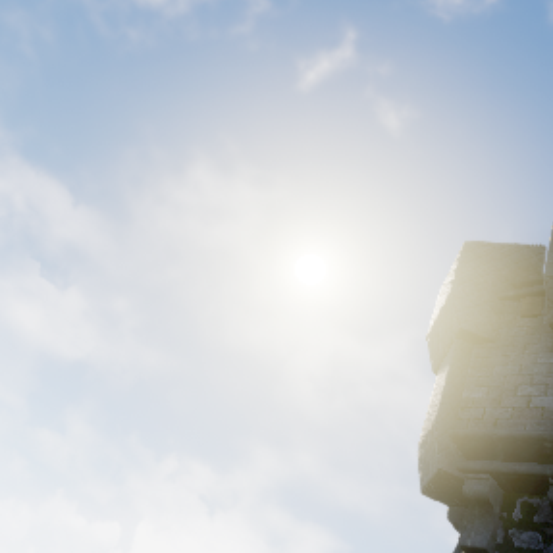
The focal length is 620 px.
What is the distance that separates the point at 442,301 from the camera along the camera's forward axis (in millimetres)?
10511

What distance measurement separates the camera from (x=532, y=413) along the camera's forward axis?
27.4 ft

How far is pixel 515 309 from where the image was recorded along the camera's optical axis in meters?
9.70

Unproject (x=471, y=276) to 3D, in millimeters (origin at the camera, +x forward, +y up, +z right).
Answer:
(10149, 110, 2954)

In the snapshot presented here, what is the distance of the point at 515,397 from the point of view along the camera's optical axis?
8.64m

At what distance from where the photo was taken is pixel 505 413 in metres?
8.56

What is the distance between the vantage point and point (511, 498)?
8.30 meters

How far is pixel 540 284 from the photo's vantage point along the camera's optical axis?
32.4ft

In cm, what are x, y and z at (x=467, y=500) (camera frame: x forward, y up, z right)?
(830, -264, 225)

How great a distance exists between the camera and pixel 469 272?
10.2m

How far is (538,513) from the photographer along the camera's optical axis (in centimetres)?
799
